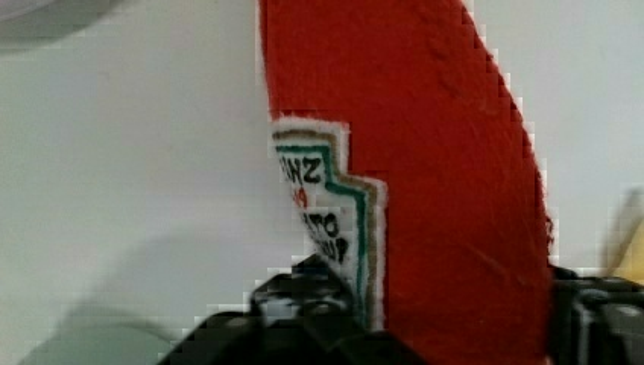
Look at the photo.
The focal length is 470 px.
### So how far away from us is the surface at (527, 317) in this picture?
1. 5.0 inches
2. 2.4 inches
1. 5.0 inches

### Based on this photo, what's the distance between the surface at (413, 289) and the surface at (465, 90)?
1. 8.2 inches
2. 4.2 inches
3. 2.1 inches
3. 2.1 inches

### What's the depth to the surface at (485, 149)?
1. 1.6 inches
2. 1.0 inches
3. 2.8 inches
4. 4.8 inches
4. 4.8 inches

### Is the surface at (271, 350) nearer the camera than the surface at (413, 289) is?
1. No
2. Yes
2. Yes

### How much distance separates the camera from the surface at (316, 292)?
1. 3.3 inches
2. 6.6 inches
3. 4.7 inches
3. 4.7 inches

